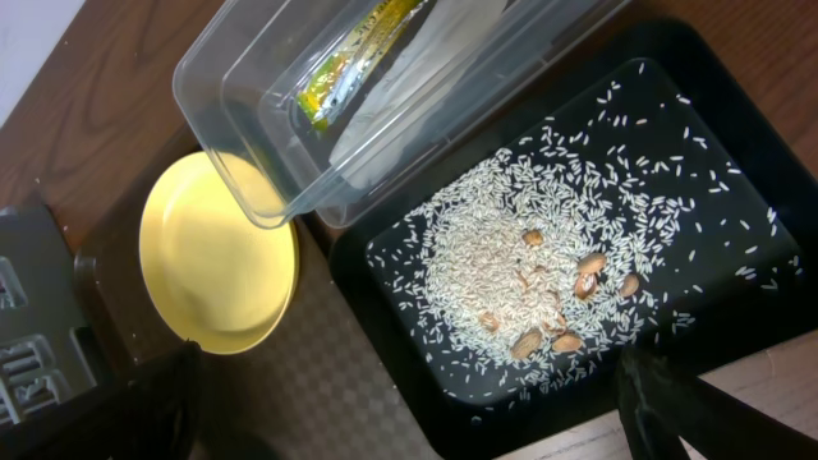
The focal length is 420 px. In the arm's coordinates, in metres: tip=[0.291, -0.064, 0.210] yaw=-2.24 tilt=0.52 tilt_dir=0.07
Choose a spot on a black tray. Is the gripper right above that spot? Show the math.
Black tray: at (731, 332)
Going straight down, the gripper lands at: (515, 262)
Offset right in the picture ≈ 0.129 m
Offset up in the picture ≈ -0.036 m
Picture right, in the arm's axes = (cos(yaw), sin(yaw)) = (cos(-2.24), sin(-2.24)) = (-0.620, -0.784)
Picture up, in the arm's axes = (-sin(yaw), cos(yaw)) = (0.784, -0.620)
Move = offset right · picture right + offset up · picture up = 0.129 · (-0.620, -0.784) + (-0.036) · (0.784, -0.620) = (-0.108, -0.079) m
New position = tip + move = (0.291, -0.064) + (-0.108, -0.079) = (0.183, -0.143) m
Length of the move = √((-0.108)² + (-0.079)²) = 0.134 m
Lined up (within 0.02 m)? 0.134 ≥ 0.02, so no
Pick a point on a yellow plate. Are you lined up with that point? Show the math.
Yellow plate: at (220, 263)
Going straight down, the gripper lands at: (515, 262)
Offset right in the picture ≈ -0.274 m
Offset up in the picture ≈ -0.016 m
Picture right, in the arm's axes = (cos(yaw), sin(yaw)) = (cos(-2.24), sin(-2.24)) = (-0.620, -0.784)
Picture up, in the arm's axes = (-sin(yaw), cos(yaw)) = (0.784, -0.620)
Move = offset right · picture right + offset up · picture up = -0.274 · (-0.620, -0.784) + (-0.016) · (0.784, -0.620) = (0.157, 0.225) m
New position = tip + move = (0.291, -0.064) + (0.157, 0.225) = (0.448, 0.161) m
Length of the move = √(0.157² + 0.225²) = 0.274 m
Lined up (within 0.02 m)? 0.274 ≥ 0.02, so no
